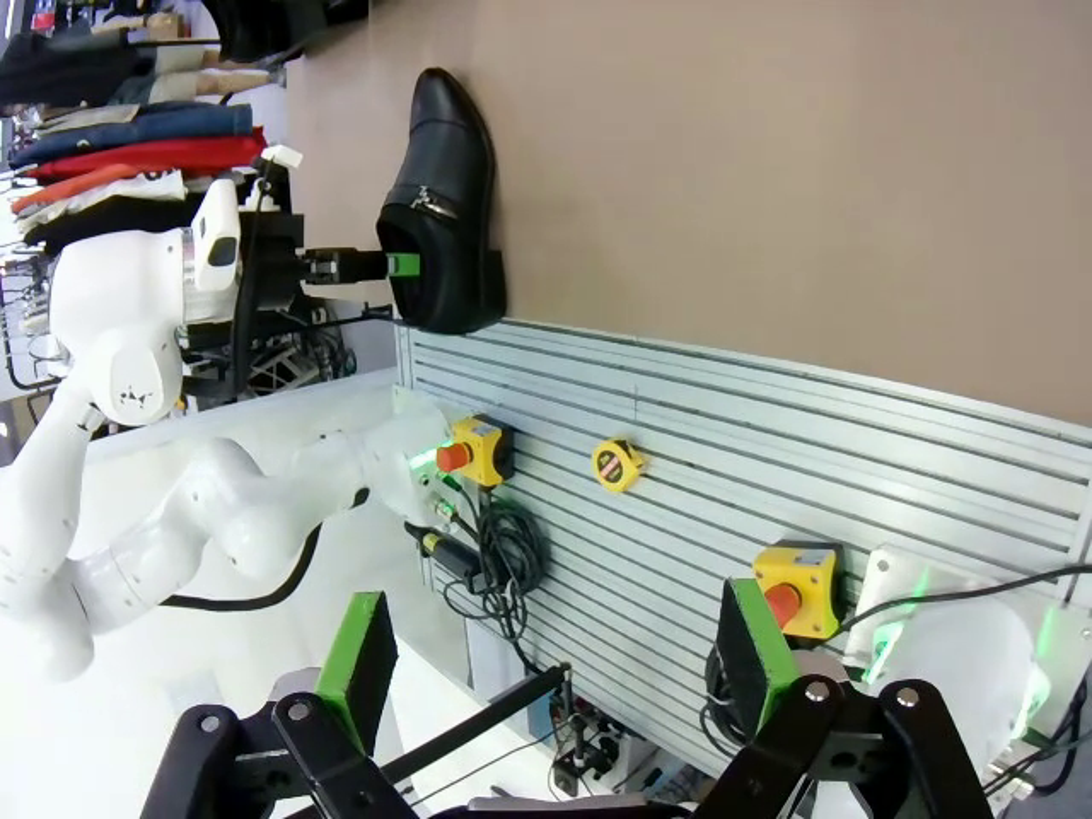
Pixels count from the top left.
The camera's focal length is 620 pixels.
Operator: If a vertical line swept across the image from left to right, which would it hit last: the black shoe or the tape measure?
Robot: the tape measure
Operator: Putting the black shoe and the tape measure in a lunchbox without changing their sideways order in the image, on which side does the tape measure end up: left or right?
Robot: right
